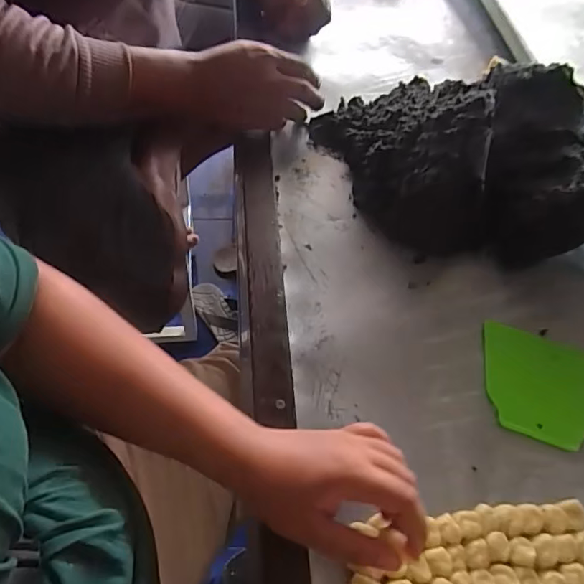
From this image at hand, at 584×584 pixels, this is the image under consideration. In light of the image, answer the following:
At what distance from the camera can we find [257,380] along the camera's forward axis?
1.439 ft

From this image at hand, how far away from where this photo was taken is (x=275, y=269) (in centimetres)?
51.6

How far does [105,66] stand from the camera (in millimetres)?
508

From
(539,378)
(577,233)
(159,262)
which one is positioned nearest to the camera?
(539,378)

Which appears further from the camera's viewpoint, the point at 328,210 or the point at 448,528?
the point at 328,210

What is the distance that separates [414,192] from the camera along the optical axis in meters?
0.518

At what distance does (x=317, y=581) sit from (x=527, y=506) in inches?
7.34

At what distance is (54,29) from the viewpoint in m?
0.483

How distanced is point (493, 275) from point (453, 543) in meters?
0.282

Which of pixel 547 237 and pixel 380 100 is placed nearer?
pixel 547 237

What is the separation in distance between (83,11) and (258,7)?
0.236 m

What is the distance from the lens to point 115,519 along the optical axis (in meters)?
0.309

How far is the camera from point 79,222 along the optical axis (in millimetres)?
549

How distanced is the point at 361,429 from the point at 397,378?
9.7 centimetres

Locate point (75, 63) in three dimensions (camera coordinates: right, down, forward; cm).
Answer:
(-21.0, -21.9, 48.8)

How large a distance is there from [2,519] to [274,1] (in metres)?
0.685

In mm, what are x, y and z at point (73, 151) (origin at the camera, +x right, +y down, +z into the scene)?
(-281, -179, 636)

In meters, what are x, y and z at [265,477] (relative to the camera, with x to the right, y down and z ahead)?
(-0.019, 0.130, 0.334)

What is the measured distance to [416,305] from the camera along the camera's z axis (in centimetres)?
51.5

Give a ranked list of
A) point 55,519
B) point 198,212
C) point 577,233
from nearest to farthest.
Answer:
point 55,519
point 577,233
point 198,212

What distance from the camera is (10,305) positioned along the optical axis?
309 mm

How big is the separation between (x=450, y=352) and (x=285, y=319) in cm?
16.2

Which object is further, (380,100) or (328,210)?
(380,100)
